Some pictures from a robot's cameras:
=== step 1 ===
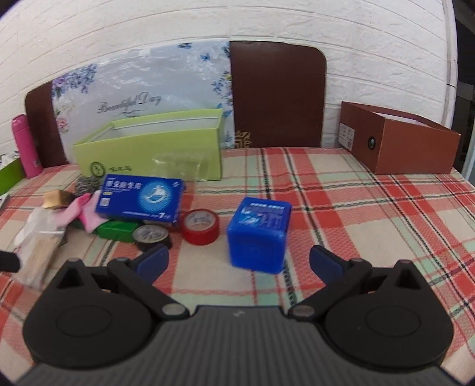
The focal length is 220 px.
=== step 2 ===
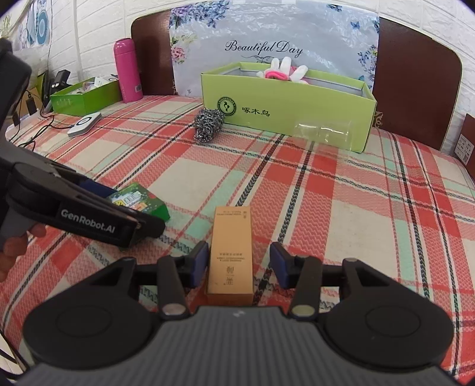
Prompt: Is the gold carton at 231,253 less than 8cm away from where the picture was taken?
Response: no

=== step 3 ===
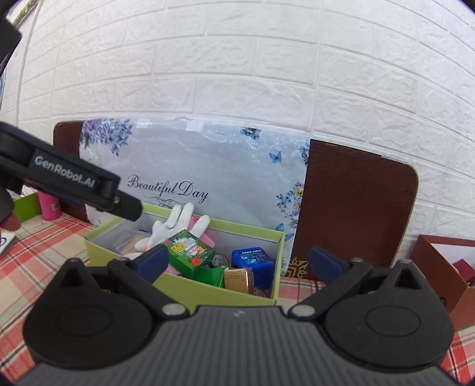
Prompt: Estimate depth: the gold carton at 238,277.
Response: The gold carton at 238,277 sits about 25.6cm away.

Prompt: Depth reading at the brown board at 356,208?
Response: Maybe 32.6cm.

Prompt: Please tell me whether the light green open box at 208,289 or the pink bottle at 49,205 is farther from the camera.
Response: The farther one is the pink bottle.

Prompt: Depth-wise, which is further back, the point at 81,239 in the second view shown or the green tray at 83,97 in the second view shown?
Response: The green tray at 83,97 in the second view shown is further.

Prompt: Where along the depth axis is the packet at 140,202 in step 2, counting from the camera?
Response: Around 19.9cm.

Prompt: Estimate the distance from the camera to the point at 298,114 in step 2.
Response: Close to 30.6cm.

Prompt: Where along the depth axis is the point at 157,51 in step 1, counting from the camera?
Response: Close to 38.3cm.

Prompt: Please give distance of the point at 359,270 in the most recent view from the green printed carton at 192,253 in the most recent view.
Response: Somewhere around 25.2cm.

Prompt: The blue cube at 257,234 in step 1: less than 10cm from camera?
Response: no

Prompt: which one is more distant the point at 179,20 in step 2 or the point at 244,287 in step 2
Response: The point at 179,20 in step 2 is more distant.

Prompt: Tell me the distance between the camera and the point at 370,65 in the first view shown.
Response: 41.5cm, roughly.

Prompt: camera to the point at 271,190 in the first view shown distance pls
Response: Around 33.8cm.

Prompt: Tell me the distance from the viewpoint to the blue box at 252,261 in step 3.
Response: Maybe 32.0cm.

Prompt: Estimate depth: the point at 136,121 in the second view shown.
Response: Roughly 40.5cm from the viewpoint.

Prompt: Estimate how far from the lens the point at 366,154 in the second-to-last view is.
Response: 30.3cm or so.

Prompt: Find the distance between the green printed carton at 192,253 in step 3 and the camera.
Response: Roughly 29.5cm.

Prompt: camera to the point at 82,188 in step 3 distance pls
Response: I'd say 9.1cm.

